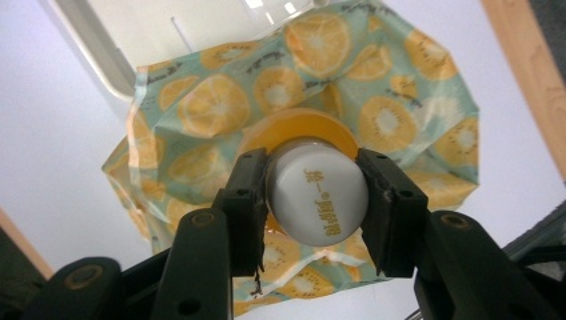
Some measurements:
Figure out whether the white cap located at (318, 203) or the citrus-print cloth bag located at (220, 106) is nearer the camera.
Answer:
The white cap
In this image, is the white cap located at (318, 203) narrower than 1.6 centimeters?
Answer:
No
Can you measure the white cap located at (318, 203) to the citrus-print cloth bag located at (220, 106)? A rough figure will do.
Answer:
5 inches
